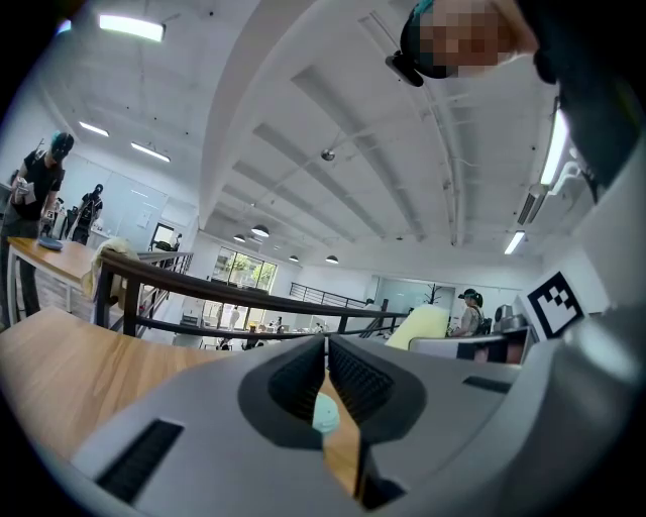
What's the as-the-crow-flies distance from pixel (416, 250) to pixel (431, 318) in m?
Pixel (431, 318) lies at a distance from pixel (416, 250) of about 5.56 m.
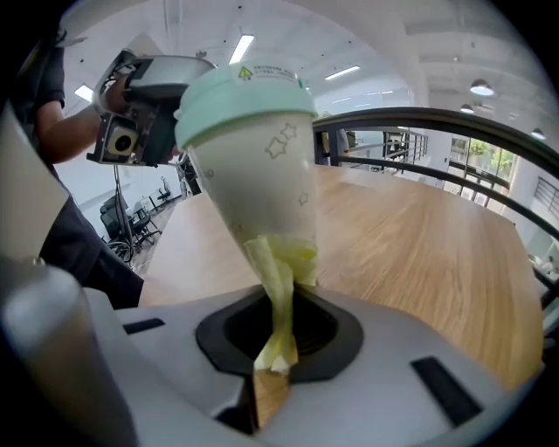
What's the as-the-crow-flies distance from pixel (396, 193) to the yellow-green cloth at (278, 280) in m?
The yellow-green cloth at (278, 280) lies at a distance from pixel (396, 193) of about 0.38 m.
